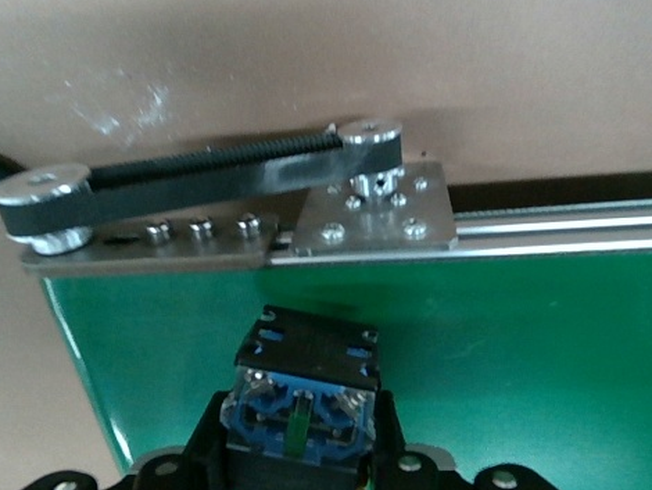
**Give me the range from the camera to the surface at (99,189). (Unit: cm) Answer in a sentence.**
I'd say 16.6 cm.

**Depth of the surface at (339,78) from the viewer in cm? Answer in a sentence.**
It's about 19.7 cm away.

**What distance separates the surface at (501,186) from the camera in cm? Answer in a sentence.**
It's roughly 21.2 cm from the lens.

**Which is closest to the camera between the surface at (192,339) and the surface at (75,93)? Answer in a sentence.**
It looks like the surface at (192,339) is nearer.

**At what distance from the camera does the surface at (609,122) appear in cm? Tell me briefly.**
19.5 cm, roughly.

